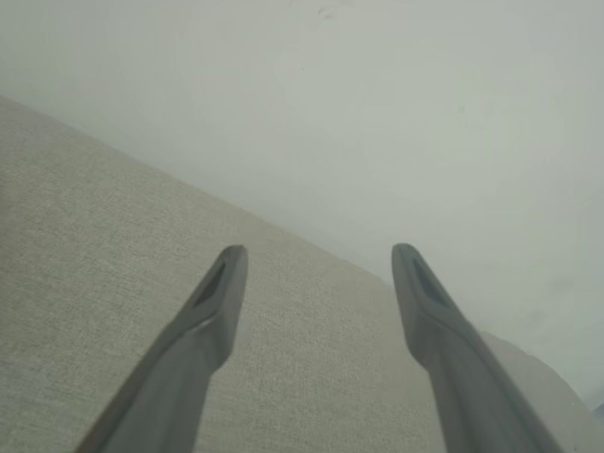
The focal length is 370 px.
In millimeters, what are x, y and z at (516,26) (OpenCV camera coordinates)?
(316, -298, 514)

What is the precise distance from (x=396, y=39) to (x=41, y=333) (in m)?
0.534

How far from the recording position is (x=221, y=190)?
627 millimetres

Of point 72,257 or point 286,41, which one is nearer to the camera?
point 72,257

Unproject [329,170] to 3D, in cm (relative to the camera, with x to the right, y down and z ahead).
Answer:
(4.5, -9.4, 61.8)

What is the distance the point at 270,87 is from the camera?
1.807ft

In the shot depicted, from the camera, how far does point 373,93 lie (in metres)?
0.557

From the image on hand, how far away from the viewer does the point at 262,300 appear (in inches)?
13.28

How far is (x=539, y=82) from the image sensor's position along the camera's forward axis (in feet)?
1.814

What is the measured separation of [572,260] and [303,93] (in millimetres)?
656

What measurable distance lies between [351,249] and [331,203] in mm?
106

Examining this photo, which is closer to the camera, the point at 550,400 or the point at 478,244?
the point at 550,400

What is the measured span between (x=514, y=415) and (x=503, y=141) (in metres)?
0.649

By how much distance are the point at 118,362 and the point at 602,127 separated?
77.2 cm

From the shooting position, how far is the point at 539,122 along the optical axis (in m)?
0.584

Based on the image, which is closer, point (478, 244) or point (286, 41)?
point (286, 41)

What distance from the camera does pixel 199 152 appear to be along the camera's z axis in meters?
0.596

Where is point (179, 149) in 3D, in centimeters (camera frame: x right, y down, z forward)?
(-19.2, -12.1, 59.4)

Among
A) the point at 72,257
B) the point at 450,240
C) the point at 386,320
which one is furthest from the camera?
the point at 450,240

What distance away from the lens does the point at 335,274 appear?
1.483 feet

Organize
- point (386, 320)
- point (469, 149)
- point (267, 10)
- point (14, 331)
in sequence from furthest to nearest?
point (469, 149) > point (267, 10) > point (386, 320) > point (14, 331)

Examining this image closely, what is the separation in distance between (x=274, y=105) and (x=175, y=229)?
0.950ft

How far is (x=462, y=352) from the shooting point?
0.219 feet
